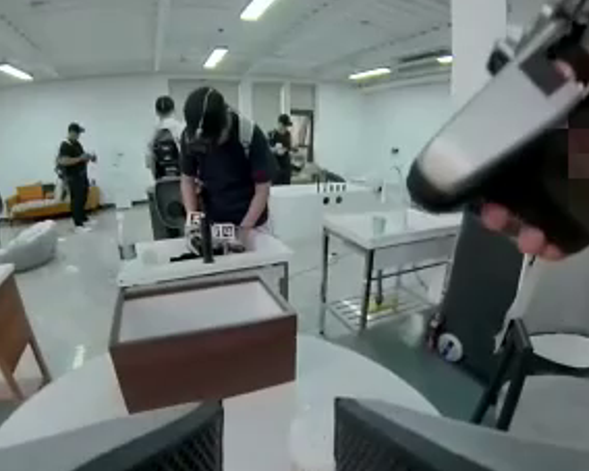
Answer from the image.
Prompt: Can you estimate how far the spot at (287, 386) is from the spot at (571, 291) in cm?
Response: 75 centimetres

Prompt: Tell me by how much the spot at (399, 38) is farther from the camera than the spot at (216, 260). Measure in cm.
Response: 301 centimetres

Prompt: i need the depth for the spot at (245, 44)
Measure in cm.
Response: 473 centimetres

